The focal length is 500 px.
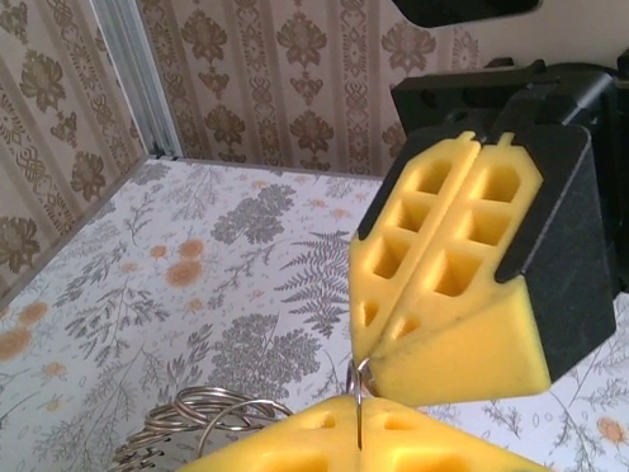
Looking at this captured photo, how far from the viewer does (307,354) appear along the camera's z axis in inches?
18.47

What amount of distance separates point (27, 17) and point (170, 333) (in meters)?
0.400

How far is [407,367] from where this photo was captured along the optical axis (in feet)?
0.343

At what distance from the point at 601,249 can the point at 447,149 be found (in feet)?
0.144

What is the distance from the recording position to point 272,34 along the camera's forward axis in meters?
0.661

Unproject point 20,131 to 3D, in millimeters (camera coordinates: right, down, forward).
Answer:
(-339, -121, 594)

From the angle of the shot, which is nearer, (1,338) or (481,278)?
(481,278)

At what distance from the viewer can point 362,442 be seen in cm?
7.2

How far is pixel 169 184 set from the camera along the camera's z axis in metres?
0.708

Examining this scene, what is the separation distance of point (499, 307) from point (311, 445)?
0.153ft

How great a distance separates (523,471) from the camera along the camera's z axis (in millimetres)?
62

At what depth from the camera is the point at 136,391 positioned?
458 millimetres

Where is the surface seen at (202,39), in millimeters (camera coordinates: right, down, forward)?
(-154, -271, 696)

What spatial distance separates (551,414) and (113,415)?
375mm

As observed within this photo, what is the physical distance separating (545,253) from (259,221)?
0.543 metres

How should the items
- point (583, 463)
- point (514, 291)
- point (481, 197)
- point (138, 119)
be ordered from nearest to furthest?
point (514, 291) → point (481, 197) → point (583, 463) → point (138, 119)

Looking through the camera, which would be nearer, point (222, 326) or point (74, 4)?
point (222, 326)

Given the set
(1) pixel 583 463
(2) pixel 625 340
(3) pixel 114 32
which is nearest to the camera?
(1) pixel 583 463

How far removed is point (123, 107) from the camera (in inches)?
29.79

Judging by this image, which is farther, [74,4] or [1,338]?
[74,4]

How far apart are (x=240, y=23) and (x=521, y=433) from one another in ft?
1.919

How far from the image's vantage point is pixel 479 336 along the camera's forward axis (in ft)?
0.326

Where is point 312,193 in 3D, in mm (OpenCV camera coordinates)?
(-1, -56, 661)
